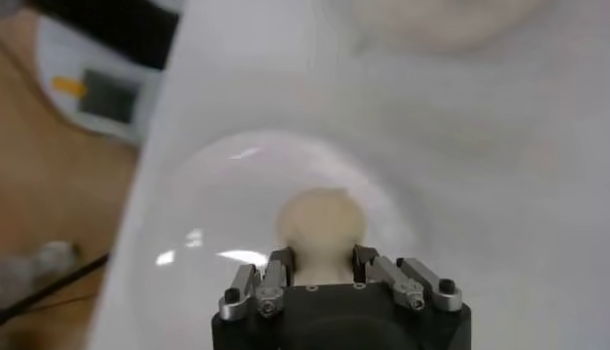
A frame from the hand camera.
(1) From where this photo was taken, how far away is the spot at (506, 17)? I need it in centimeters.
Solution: 39.2 centimeters
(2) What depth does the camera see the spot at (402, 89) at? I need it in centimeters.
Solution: 38.9 centimeters
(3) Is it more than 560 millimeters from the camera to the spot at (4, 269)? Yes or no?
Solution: Yes
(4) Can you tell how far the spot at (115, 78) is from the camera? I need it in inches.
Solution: 36.8 inches
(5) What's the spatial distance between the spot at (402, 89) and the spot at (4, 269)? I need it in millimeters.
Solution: 1327 millimeters
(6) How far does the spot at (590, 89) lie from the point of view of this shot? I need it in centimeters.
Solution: 38.2 centimeters
